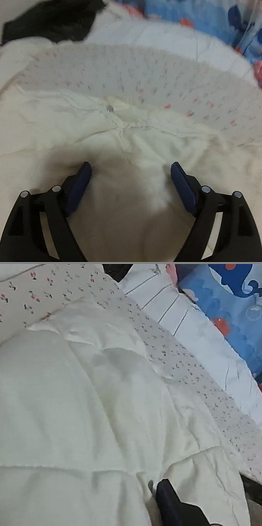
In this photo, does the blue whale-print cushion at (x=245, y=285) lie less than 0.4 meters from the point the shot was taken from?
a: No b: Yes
a
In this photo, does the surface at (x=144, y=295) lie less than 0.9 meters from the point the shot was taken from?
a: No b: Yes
b
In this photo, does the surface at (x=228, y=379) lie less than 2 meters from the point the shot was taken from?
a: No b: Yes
b
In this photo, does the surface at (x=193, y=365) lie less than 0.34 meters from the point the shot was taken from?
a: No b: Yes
a
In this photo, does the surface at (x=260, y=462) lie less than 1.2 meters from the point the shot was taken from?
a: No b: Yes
b
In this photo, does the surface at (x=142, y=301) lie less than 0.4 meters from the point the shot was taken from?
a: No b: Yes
a
